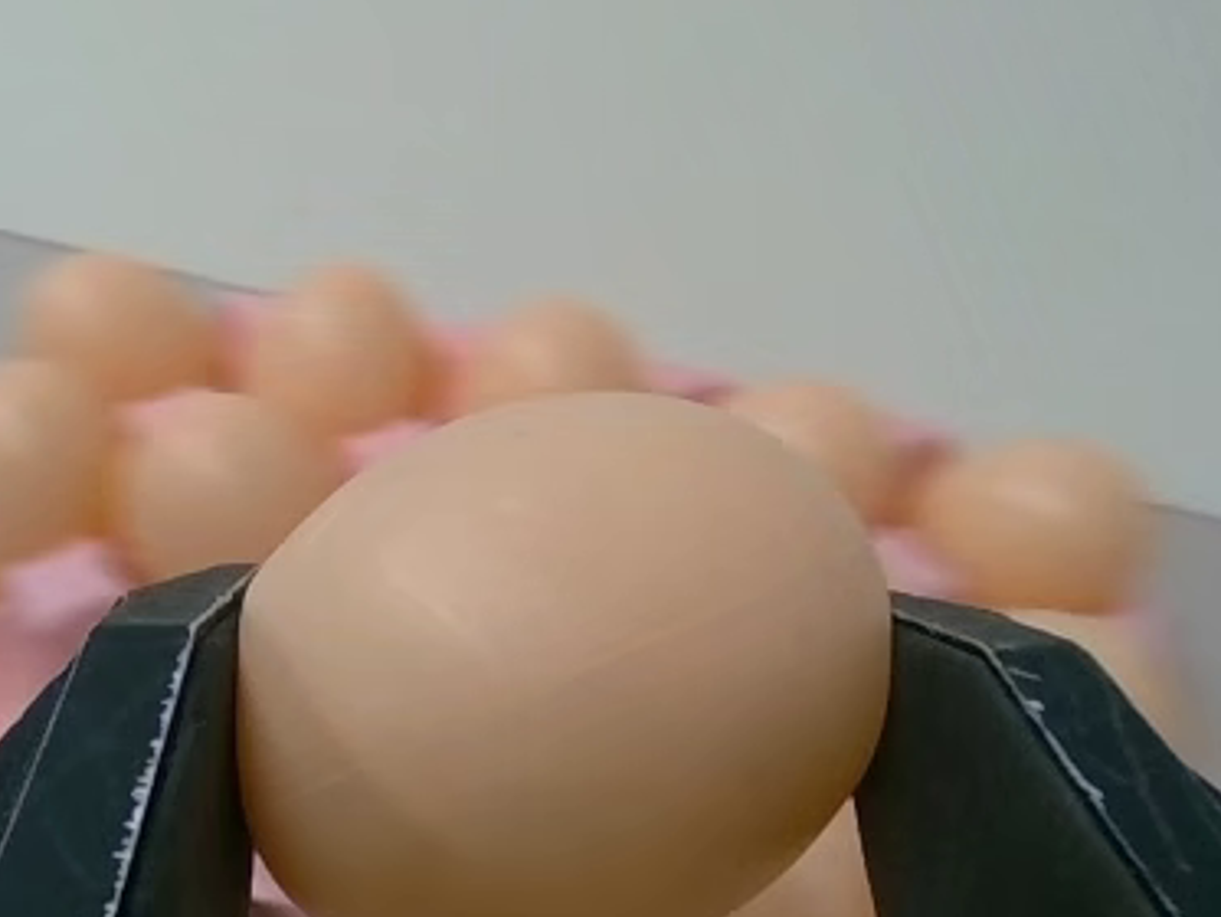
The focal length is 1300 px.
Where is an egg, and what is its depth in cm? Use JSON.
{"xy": [567, 659], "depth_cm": 7.9}
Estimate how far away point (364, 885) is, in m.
0.082
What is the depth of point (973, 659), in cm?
8.0
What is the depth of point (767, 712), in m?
0.081
